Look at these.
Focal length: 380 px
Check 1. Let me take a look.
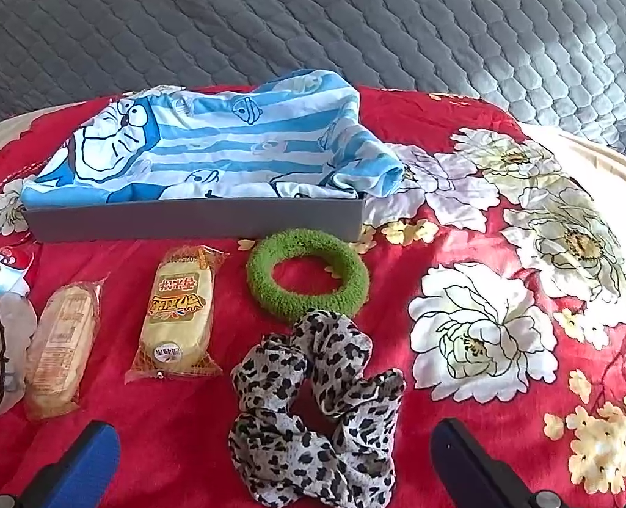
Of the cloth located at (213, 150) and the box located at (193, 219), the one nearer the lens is the box.
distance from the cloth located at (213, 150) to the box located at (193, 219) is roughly 6 inches
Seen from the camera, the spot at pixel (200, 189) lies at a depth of 10 inches.
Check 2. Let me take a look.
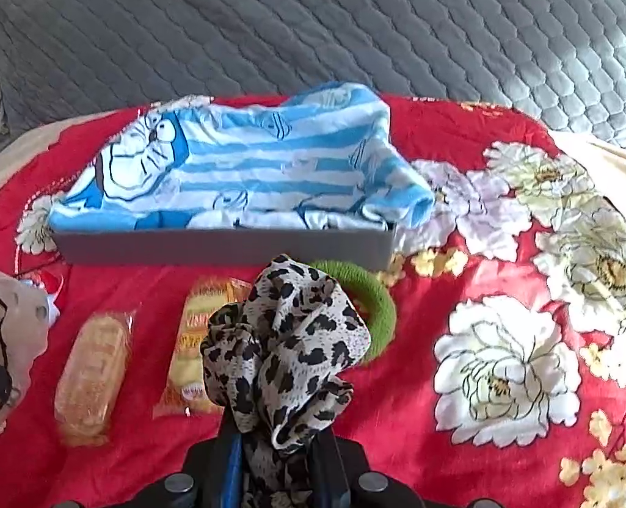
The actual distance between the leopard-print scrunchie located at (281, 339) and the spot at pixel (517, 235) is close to 11 inches.
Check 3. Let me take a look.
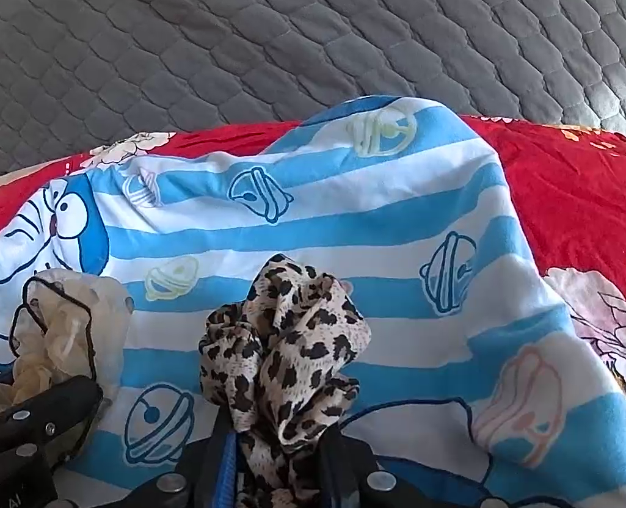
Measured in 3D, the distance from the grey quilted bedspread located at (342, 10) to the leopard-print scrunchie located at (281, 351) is 16 inches.
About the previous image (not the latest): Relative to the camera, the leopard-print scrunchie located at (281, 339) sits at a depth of 4 inches.
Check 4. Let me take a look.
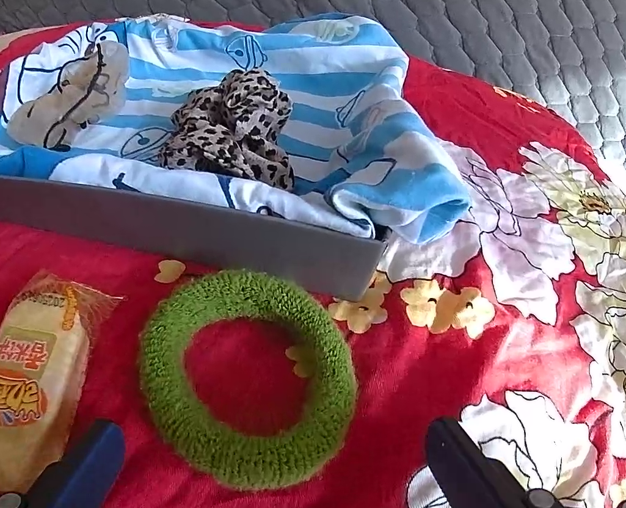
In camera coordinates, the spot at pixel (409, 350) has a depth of 6 inches.
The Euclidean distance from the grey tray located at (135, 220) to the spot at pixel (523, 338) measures 7 inches.
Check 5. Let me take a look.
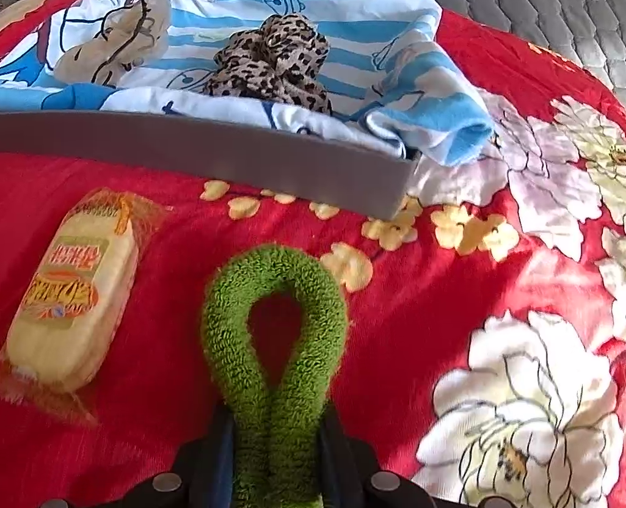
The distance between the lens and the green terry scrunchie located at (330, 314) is 5 inches.
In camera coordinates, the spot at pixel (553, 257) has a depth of 6 inches.
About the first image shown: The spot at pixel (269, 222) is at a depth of 11 inches.
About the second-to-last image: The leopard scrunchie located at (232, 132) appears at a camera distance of 7 inches.
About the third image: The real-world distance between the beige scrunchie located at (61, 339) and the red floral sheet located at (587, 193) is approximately 12 inches.
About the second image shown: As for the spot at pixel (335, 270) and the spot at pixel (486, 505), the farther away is the spot at pixel (335, 270).
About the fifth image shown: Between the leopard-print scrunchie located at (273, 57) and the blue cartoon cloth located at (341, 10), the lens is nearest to the leopard-print scrunchie.
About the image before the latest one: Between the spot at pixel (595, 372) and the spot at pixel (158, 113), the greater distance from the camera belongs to the spot at pixel (158, 113).
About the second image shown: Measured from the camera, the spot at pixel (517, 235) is 11 inches away.
